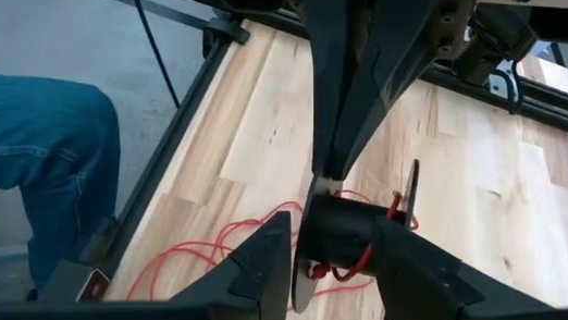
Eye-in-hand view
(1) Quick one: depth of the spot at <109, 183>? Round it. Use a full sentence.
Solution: The spot at <109, 183> has a depth from the camera of 62 cm.
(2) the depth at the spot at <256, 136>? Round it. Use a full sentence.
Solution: The estimated depth of the spot at <256, 136> from the camera is 42 cm.
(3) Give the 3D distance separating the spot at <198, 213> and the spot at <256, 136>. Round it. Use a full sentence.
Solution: The spot at <198, 213> and the spot at <256, 136> are 12 cm apart.
